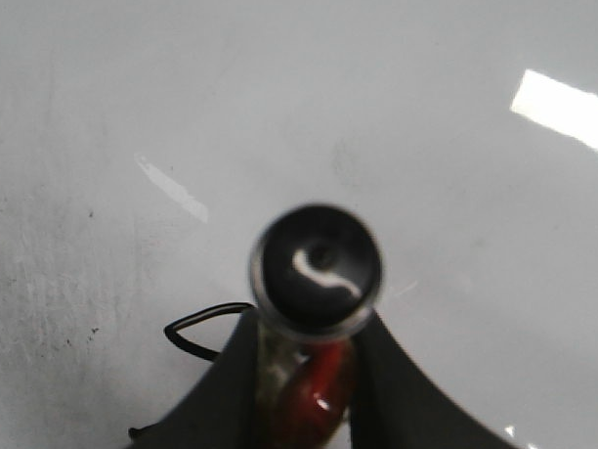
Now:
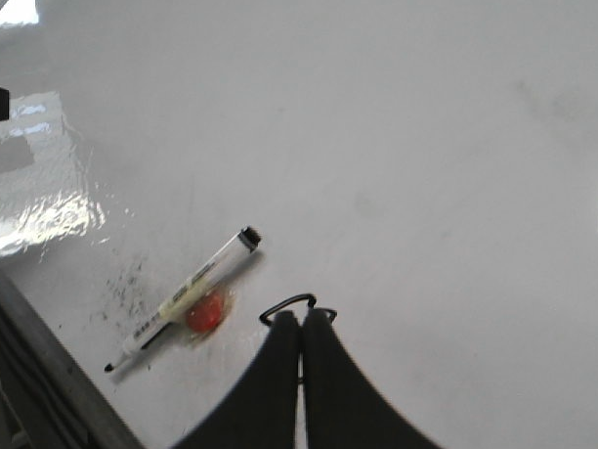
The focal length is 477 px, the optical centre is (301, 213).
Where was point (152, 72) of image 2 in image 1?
out of view
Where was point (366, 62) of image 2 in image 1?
out of view
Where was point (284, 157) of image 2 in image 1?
[210, 60]
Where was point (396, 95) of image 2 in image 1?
out of view
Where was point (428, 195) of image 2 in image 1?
[445, 171]
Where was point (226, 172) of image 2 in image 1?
[108, 68]
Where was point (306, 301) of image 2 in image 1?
[242, 310]
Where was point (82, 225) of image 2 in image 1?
out of view
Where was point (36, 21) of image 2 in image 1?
out of view
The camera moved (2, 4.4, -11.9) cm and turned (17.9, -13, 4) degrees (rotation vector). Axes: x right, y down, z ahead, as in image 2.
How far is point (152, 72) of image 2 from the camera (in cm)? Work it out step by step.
Same point in image 1: out of view, so can't triangulate
Depth ≈ 47.6 cm
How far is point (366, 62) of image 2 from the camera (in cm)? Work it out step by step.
Same point in image 1: out of view, so can't triangulate
Depth ≈ 34.5 cm
